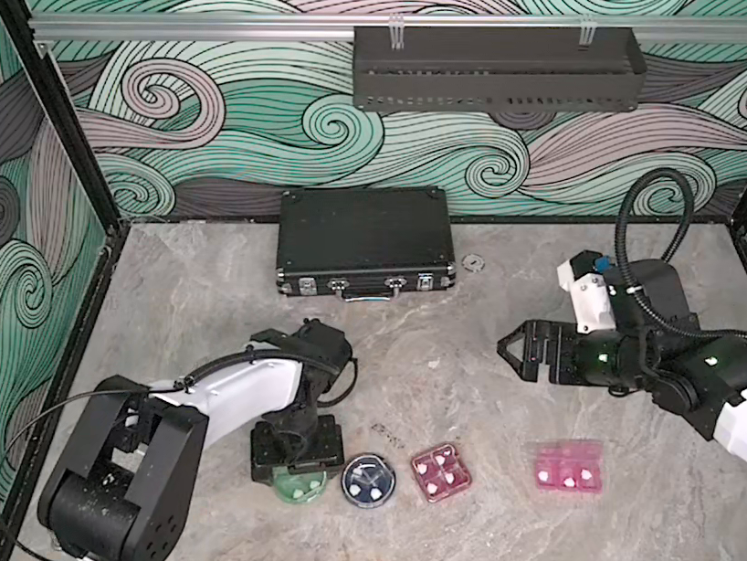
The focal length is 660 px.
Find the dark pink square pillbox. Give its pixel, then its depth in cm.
(440, 471), 91.0 cm
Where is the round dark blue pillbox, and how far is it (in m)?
(367, 480), 0.901 m
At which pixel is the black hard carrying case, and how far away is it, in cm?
(377, 246), 113.1 cm
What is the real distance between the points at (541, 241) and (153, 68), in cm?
72.0
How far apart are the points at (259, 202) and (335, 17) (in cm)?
39.6
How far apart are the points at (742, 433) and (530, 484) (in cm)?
42.8
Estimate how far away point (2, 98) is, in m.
0.949
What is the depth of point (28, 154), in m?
1.014
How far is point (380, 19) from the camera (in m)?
0.969
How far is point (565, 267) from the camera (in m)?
0.748
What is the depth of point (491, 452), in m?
0.942
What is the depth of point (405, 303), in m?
1.115
